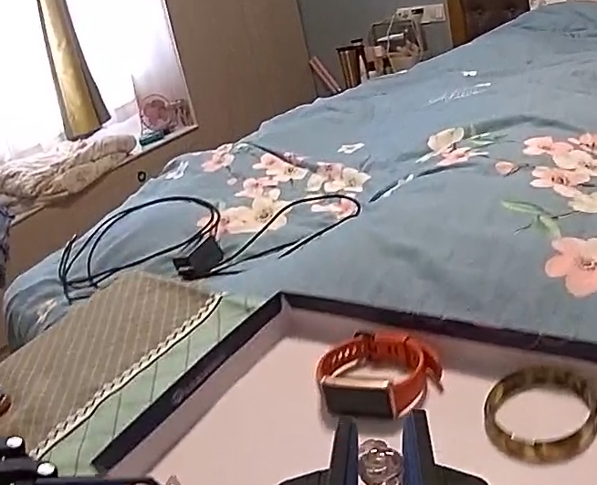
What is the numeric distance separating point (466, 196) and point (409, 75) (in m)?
1.08

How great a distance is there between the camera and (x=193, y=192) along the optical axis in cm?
107.4

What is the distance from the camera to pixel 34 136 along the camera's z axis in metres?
2.46

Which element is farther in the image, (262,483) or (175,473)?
(175,473)

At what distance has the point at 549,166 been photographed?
670 millimetres

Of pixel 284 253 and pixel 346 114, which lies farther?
pixel 346 114

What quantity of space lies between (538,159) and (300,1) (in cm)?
257.2

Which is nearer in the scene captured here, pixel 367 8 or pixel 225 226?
pixel 225 226

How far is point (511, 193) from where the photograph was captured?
24.49 inches

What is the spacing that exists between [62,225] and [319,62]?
1660 mm

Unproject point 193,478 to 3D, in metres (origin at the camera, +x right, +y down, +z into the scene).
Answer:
(-0.065, 0.135, 0.304)

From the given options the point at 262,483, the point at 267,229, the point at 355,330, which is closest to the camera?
the point at 262,483

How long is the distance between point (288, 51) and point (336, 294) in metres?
2.61

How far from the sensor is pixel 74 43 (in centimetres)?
240.4

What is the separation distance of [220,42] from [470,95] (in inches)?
72.48

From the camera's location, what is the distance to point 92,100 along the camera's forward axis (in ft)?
8.28

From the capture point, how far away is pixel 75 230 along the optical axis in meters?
2.21

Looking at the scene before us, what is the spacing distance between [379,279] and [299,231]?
291 millimetres

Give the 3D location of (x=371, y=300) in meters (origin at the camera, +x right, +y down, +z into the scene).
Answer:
(0.073, 0.058, 0.562)

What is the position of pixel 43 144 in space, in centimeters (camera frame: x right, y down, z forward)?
(-124.1, -48.7, 249.6)

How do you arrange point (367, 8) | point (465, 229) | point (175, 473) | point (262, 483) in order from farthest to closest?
1. point (367, 8)
2. point (465, 229)
3. point (175, 473)
4. point (262, 483)

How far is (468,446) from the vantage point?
271 mm

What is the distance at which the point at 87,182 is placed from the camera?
7.313ft
